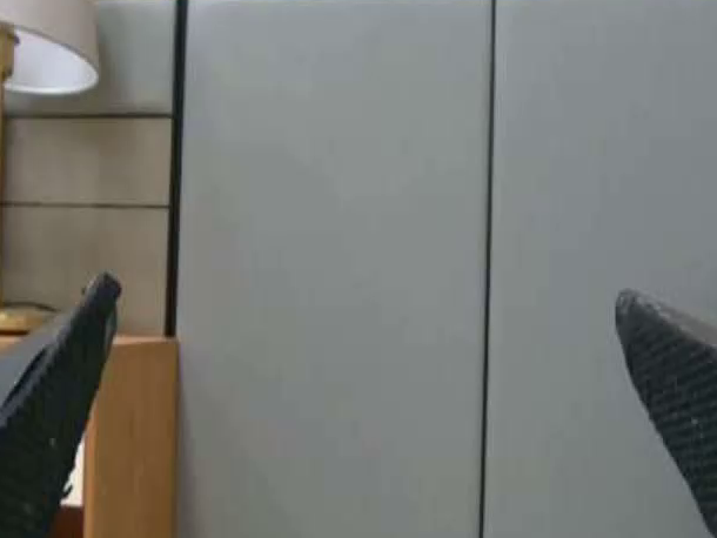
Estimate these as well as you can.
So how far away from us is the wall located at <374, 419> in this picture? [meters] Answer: 1.004 m
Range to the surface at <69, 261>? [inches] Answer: 41.6 in
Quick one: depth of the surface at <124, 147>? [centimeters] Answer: 105.2 cm
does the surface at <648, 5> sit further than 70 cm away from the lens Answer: yep
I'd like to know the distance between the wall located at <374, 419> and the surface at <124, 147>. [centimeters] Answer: 59.5 cm
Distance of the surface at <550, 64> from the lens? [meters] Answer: 0.995 m
